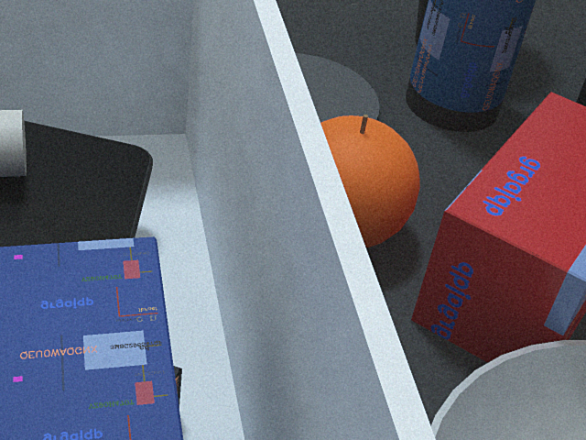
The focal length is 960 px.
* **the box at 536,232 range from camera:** 424 mm
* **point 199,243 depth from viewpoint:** 494 mm
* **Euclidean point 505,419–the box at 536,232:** 81 mm
